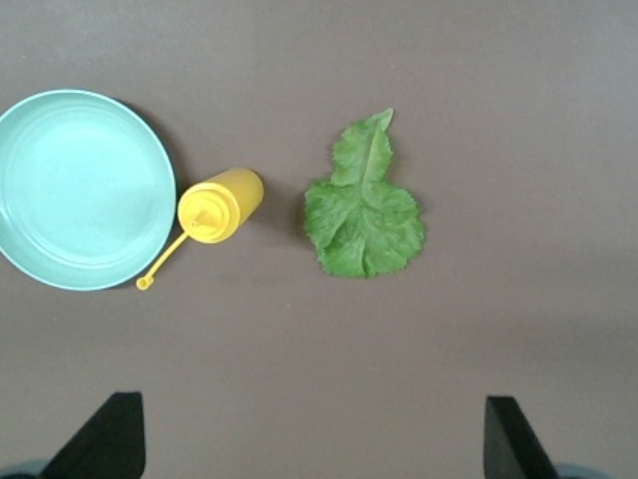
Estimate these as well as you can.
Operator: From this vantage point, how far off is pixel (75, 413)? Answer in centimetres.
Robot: 66.3 centimeters.
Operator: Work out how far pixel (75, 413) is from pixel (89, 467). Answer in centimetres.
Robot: 59.6 centimeters.
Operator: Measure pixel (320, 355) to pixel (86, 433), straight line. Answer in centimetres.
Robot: 49.9 centimeters.
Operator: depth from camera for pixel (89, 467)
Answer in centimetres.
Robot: 12.6 centimeters.
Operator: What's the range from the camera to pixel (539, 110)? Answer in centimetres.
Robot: 54.6 centimeters.
